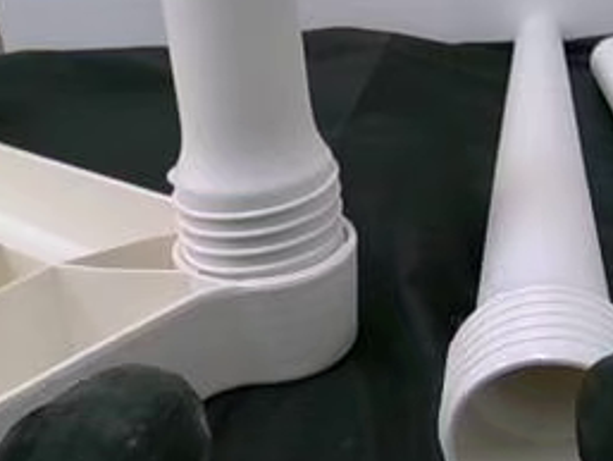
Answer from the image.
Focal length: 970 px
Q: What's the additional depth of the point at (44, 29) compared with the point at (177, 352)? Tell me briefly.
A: 35.5 cm, approximately.
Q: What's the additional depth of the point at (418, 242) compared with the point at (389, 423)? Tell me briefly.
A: 8.2 cm, approximately.
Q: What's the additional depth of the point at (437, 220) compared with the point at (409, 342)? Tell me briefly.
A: 6.4 cm, approximately.
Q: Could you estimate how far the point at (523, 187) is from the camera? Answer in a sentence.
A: The depth is 27.8 cm.
